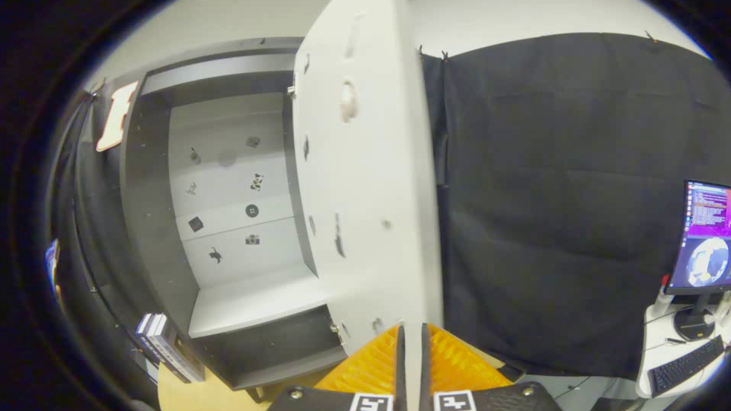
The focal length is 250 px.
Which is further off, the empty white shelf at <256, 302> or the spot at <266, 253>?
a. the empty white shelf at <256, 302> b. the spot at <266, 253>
b. the spot at <266, 253>
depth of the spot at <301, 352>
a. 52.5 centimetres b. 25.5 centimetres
a. 52.5 centimetres
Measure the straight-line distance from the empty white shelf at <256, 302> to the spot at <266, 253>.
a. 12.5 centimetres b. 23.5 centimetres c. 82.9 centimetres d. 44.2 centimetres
b. 23.5 centimetres
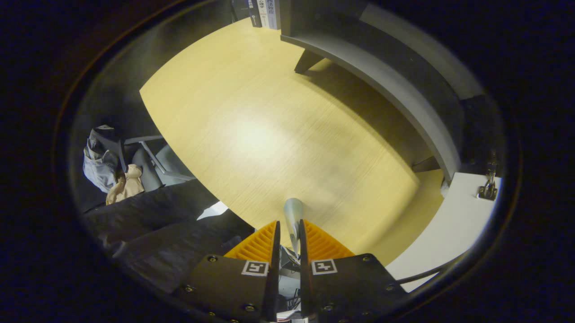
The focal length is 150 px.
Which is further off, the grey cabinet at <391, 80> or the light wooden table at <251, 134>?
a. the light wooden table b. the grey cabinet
a. the light wooden table
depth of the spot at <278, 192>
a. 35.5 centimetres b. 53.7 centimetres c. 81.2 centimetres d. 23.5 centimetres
d. 23.5 centimetres
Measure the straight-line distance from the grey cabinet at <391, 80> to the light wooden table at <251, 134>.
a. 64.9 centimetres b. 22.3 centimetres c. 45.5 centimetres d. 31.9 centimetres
b. 22.3 centimetres
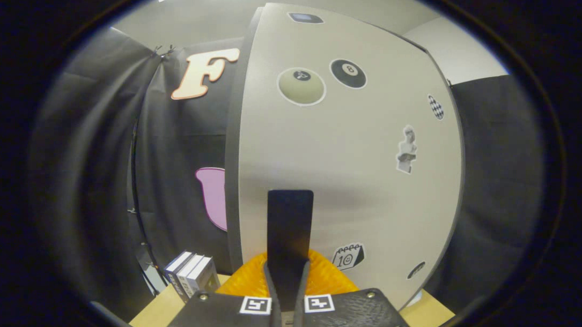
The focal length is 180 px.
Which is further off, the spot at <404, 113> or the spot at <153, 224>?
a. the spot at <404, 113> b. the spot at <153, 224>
b. the spot at <153, 224>
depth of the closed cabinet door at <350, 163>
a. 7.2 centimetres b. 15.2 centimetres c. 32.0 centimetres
b. 15.2 centimetres
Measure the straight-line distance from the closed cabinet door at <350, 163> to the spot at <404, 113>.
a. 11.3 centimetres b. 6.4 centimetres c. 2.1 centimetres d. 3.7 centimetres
a. 11.3 centimetres
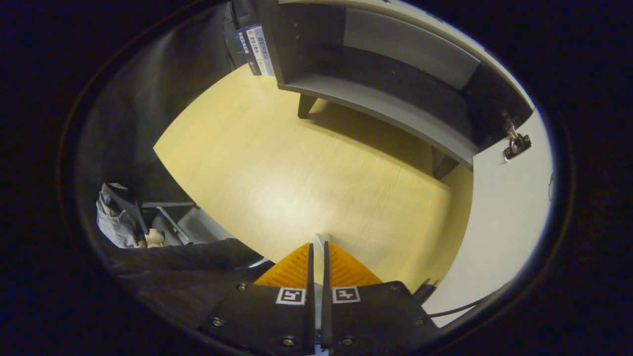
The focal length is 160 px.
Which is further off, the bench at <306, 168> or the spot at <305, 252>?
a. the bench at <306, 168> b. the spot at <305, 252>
a. the bench at <306, 168>
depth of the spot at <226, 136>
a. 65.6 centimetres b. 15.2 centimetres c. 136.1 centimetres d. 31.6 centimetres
d. 31.6 centimetres
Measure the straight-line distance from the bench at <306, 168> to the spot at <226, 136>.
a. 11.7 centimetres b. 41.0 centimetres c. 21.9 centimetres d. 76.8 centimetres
c. 21.9 centimetres
